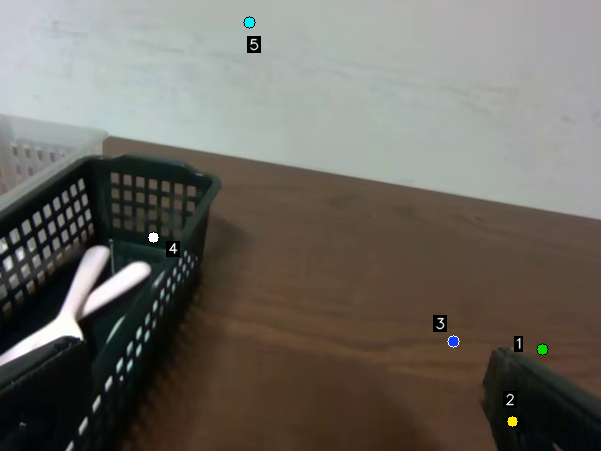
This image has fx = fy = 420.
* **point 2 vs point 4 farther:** point 4
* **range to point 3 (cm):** 35.7
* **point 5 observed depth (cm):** 51.7
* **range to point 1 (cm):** 36.4
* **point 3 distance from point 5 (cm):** 43.0
